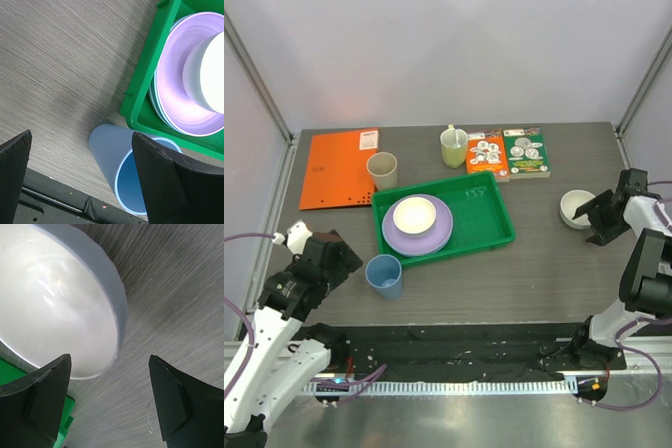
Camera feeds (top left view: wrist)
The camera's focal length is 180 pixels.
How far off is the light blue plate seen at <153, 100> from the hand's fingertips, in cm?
Around 17.8 cm
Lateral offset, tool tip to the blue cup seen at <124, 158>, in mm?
Right: 39 mm
